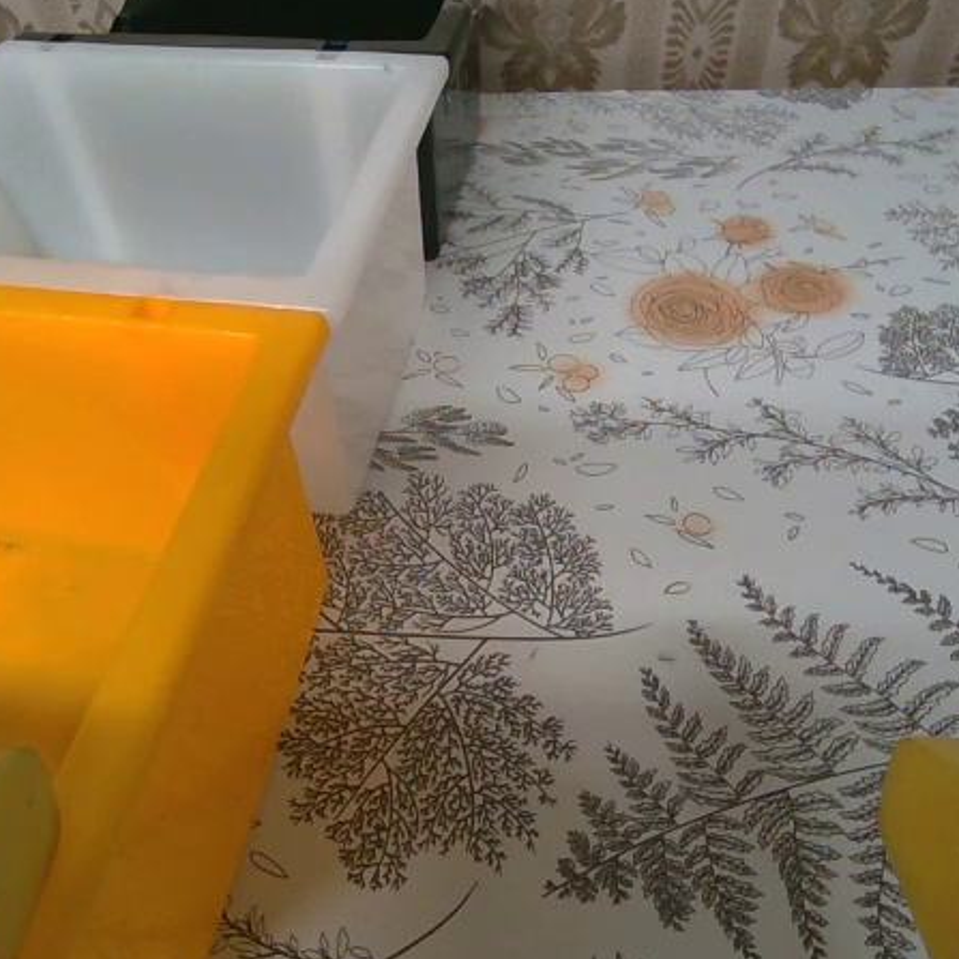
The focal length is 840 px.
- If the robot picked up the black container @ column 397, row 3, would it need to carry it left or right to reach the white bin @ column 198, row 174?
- left
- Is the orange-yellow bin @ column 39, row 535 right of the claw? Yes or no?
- no
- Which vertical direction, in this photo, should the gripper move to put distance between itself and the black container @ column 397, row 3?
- down
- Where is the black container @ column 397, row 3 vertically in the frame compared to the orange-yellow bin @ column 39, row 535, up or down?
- up
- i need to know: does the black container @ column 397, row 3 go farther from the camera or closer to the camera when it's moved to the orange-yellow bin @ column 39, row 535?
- closer
